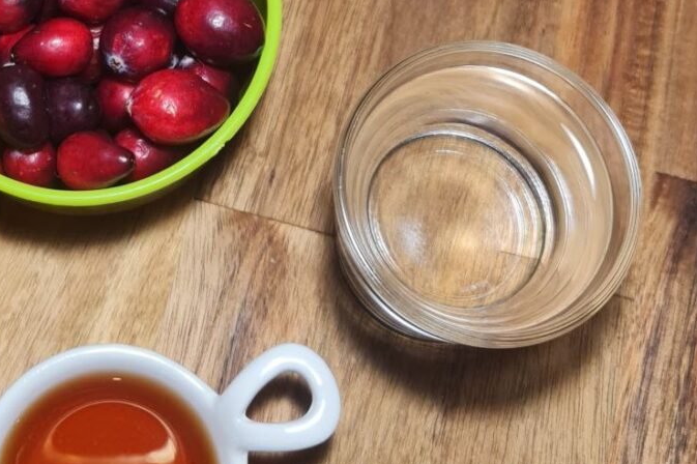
Not the length, the width: how wide is the clear glass bowl? Measure in metres. Roughly is fine. 0.08
